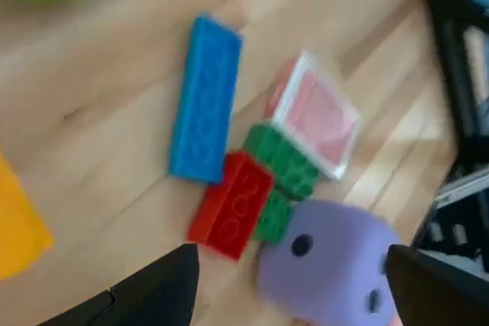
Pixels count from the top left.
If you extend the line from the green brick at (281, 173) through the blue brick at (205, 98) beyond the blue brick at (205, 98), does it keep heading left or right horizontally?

left

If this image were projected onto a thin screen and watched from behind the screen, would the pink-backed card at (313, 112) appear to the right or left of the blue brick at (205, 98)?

left

